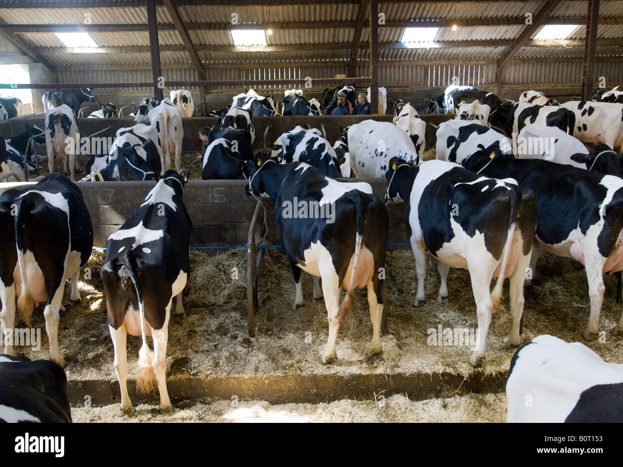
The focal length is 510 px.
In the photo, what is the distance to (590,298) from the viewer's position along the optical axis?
526 centimetres

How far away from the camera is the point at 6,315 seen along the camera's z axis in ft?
15.9

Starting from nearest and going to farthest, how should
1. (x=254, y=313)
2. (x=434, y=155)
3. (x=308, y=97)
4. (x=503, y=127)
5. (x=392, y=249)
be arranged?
(x=254, y=313) → (x=392, y=249) → (x=434, y=155) → (x=503, y=127) → (x=308, y=97)

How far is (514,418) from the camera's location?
2490 millimetres

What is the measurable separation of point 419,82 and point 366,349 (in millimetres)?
19192

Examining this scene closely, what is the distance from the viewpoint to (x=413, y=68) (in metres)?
21.9

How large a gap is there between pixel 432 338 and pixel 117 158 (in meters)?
5.78

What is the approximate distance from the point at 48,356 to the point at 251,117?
7315mm

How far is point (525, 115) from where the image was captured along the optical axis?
466 inches

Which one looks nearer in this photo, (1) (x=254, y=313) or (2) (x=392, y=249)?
(1) (x=254, y=313)

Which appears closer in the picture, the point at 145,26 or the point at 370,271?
the point at 370,271

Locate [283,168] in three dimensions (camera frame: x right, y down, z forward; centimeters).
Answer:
(-34, -77, 603)

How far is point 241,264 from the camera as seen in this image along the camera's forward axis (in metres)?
6.44

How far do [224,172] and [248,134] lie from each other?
170 centimetres

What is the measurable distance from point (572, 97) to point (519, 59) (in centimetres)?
343

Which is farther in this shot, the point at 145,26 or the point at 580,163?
the point at 145,26

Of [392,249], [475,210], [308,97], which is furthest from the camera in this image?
[308,97]

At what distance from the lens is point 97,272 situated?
6443mm

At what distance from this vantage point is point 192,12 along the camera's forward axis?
15.9 metres

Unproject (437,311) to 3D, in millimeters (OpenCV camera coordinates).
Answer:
(1425, 882, 5762)

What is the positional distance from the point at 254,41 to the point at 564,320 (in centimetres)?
1612

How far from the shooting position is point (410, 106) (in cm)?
1039

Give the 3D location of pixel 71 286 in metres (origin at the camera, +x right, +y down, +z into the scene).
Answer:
(-2.91, 0.64, 6.15)
